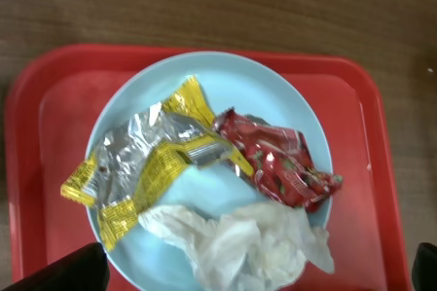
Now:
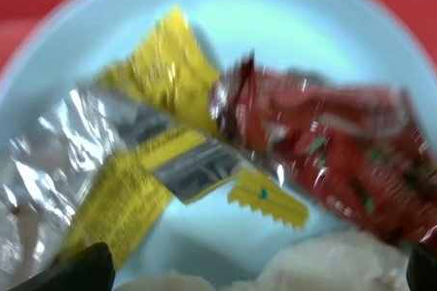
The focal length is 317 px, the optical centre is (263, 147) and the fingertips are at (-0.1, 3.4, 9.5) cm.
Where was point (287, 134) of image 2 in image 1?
[244, 148]
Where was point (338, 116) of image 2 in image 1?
[270, 141]
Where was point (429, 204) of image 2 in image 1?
[311, 190]
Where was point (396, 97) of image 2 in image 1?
[297, 135]
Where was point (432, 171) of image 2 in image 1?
[313, 174]
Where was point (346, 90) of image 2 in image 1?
[274, 129]
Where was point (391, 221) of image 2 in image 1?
[292, 198]
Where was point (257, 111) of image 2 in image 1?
[232, 133]
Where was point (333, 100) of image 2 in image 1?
[268, 133]
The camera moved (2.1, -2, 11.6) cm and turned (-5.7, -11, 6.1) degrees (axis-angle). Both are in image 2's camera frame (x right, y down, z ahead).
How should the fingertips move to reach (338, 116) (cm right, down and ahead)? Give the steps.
In image 1: (270, 141)
Lens distortion: small, but the point shifts too little to triangulate reliably
Depth by eye ~ 11.3 cm
Right of the camera = (x - centre x) * depth / focal length = (338 - 263) * 11.3 / 317 = 2.7 cm
Down from the camera = (y - centre y) * depth / focal length = (116 - 147) * 11.3 / 317 = -1.1 cm
Offset = (right, down, depth) - fingertips = (2.7, -1.1, 11.3) - (-0.1, 3.4, 9.5) = (2.8, -4.5, 1.8) cm
Would closing now pinch that exact spot? no
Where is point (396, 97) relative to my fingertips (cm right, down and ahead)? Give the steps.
In image 1: (297, 135)
Lens distortion: small
Corrected for the turn = (297, 135) rotated by (5.7, 11, -6.1) degrees = (358, 95)
Disparity in x = 358 - 396 = -38 px
Pixels from centre = 358 - 263 = 95 px
Depth = (focal length * move right - pixels from centre * move ahead) / disparity = (317 * 2.1 - 95 * 11.6) / (-38) = (665.7 - 1102) / (-38) = -436.3 / (-38) = 11.5 cm
Right of the camera = (x - centre x) * depth / focal length = (396 - 263) * 11.5 / 317 = 4.8 cm
Down from the camera = (y - centre y) * depth / focal length = (97 - 147) * 11.5 / 317 = -1.8 cm
Offset = (right, down, depth) - fingertips = (4.8, -1.8, 11.5) - (-0.1, 3.4, 9.5) = (4.9, -5.2, 2.0) cm
Would closing now pinch that exact spot? no
